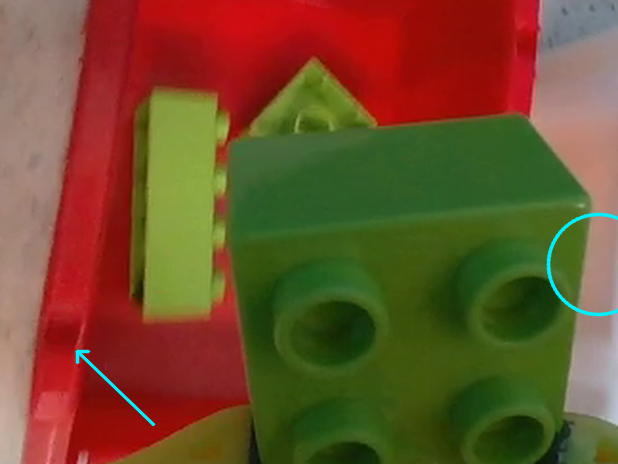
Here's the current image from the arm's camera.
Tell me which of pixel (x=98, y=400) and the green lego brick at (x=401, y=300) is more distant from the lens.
pixel (x=98, y=400)

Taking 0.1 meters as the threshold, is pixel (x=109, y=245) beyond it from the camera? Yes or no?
Yes.

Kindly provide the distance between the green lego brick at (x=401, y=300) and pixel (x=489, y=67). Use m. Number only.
0.16

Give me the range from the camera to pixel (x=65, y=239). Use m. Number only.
0.17

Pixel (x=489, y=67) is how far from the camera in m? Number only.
0.21

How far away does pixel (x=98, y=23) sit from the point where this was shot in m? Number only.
0.17

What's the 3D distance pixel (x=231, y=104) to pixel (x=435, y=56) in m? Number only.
0.07

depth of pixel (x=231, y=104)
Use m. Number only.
0.26

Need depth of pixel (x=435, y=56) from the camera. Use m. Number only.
0.24

